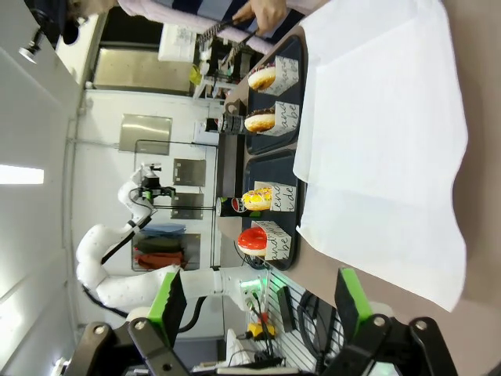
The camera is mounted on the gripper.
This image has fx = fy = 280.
Query: right or left: where does the white paper near 381,144 have to go to get to the yellow-iced donut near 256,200?
1. left 2. right
Result: 1
Query: Do you think the yellow-iced donut is narrow enough for the gripper fingers if they open to 3cm?
1. No 2. Yes
Result: 1
Query: Relative to where the white paper near 381,144 is, is the yellow-iced donut closer to the lens or farther from it?
1. farther 2. closer
Result: 1
